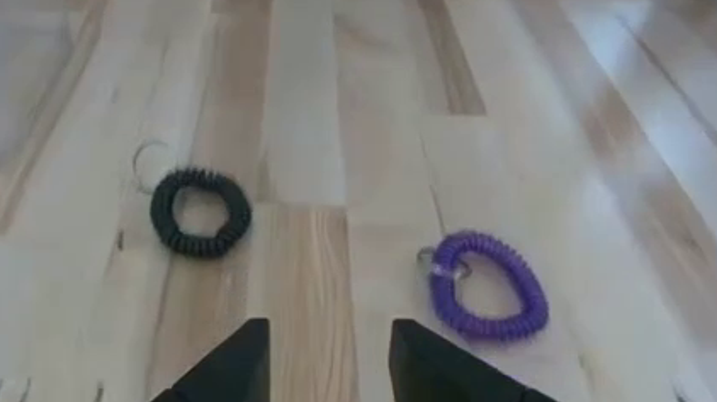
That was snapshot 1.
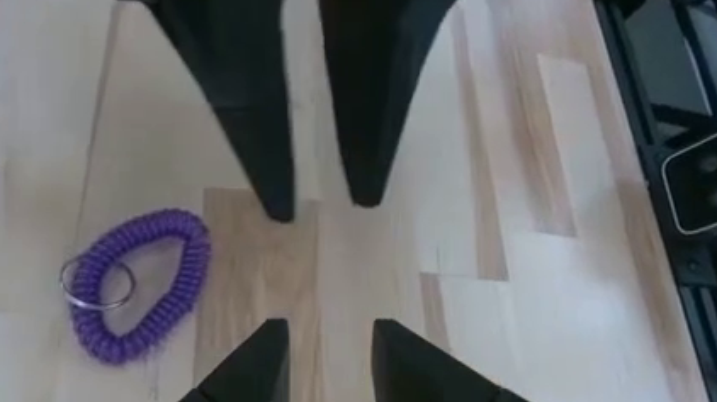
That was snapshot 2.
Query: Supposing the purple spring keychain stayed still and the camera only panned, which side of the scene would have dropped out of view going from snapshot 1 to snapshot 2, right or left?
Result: Left.
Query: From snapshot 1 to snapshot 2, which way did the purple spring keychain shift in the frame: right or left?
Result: Left.
